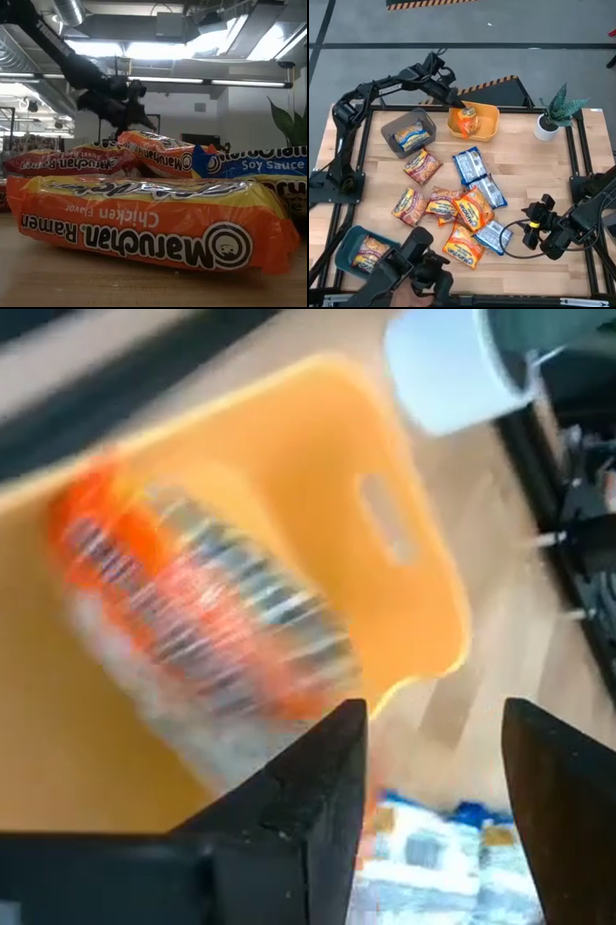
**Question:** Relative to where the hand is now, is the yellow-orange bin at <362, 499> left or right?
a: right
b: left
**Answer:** b

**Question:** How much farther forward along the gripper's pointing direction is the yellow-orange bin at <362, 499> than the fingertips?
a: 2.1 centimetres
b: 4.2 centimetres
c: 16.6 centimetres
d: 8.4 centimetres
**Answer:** c

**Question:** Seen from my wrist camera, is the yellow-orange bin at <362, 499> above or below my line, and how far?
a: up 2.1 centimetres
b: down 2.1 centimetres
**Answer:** a

